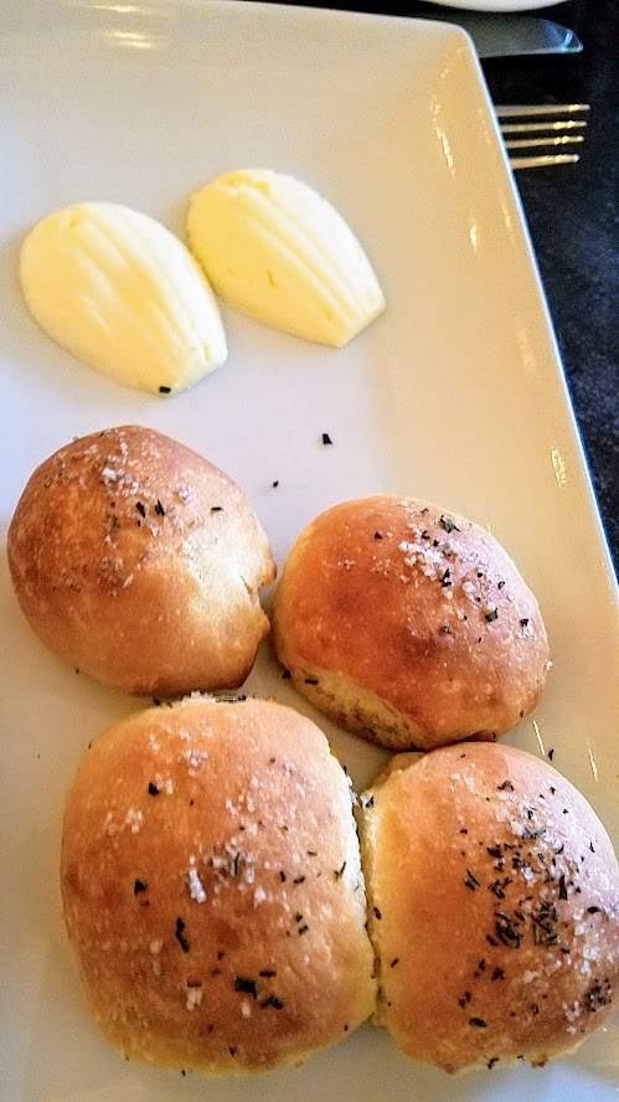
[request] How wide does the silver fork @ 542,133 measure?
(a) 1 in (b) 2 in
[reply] (a) 1 in
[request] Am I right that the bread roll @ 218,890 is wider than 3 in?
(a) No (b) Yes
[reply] (a) No
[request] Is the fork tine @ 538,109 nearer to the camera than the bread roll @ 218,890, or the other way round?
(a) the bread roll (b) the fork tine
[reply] (a) the bread roll
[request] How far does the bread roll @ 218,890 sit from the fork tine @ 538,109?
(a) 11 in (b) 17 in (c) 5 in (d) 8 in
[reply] (a) 11 in
